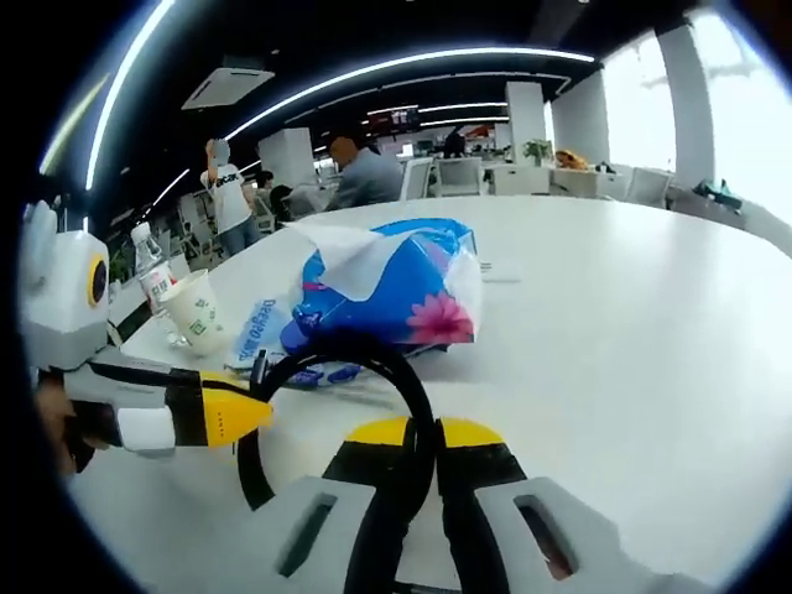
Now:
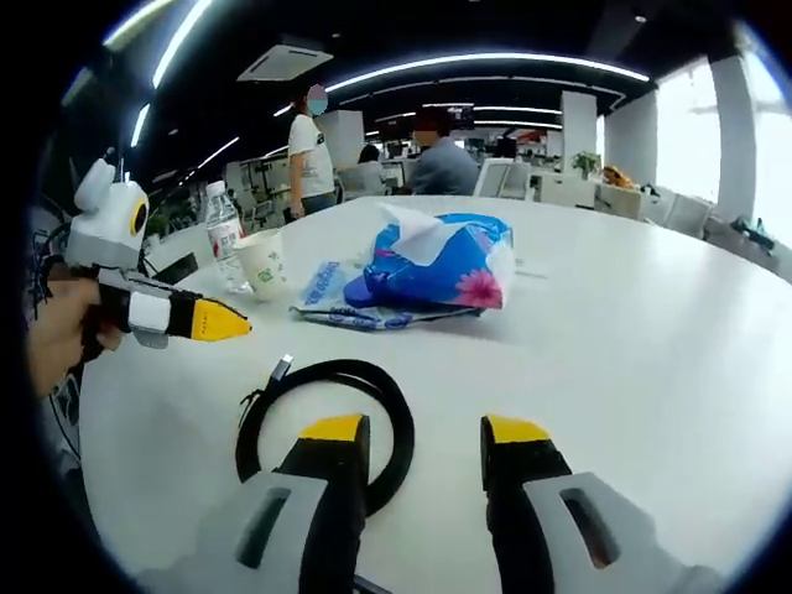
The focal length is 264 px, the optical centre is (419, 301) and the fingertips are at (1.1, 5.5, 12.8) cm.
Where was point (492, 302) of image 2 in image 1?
[460, 336]
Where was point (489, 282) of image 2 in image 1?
[452, 312]
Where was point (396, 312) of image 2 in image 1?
[341, 360]
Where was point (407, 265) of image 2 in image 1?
[342, 301]
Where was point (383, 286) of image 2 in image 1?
[318, 329]
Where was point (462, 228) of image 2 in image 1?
[406, 240]
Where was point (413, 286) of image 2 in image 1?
[354, 326]
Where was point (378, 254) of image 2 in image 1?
[308, 288]
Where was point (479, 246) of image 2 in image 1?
[432, 263]
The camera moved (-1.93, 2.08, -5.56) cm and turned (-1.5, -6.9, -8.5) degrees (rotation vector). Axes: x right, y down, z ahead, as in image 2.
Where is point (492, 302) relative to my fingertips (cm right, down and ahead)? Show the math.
In image 1: (460, 336)
Lens distortion: small
Without the rotation = (460, 336) rotated by (1.5, 6.9, 8.5) degrees = (488, 338)
Parallax in y = 338 − 302 = 36 px
Pixels from centre = 338 − 301 = 37 px
Depth = (focal length × move down − pixels from centre × move ahead) ÷ parallax = (264 × 2.08 − 37 × (-5.56)) ÷ 36 = (549.12 − (-205.72)) ÷ 36 = 754.84 ÷ 36 = 21.0 cm
Right of the camera ≈ 6.0 cm
Down from the camera ≈ 0.1 cm
From the fingertips = (right, down, depth) − fingertips = (6.0, 0.1, 21.0) − (1.1, 5.5, 12.8) = (4.9, -5.4, 8.2) cm
Would the fingertips close on that exact spot? no
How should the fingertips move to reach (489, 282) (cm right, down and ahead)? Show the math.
In image 1: (452, 312)
Lens distortion: small
Without the rotation = (452, 312) rotated by (1.5, 6.9, 8.5) degrees = (483, 313)
Parallax in y = 313 − 282 = 31 px
Pixels from centre = 313 − 301 = 12 px
Depth = (focal length × move down − pixels from centre × move ahead) ÷ parallax = (264 × 2.08 − 12 × (-5.56)) ÷ 31 = (549.12 − (-66.72)) ÷ 31 = 615.84 ÷ 31 = 19.9 cm
Right of the camera = (x − centre x) × depth ÷ focal length = (489 − 419) × 19.9 ÷ 264 = 5.3 cm
Down from the camera = (y − centre y) × depth ÷ focal length = (282 − 301) × 19.9 ÷ 264 = -1.4 cm
From the fingertips = (right, down, depth) − fingertips = (5.3, -1.4, 19.9) − (1.1, 5.5, 12.8) = (4.2, -6.9, 7.1) cm
Would the fingertips close on that exact spot? no
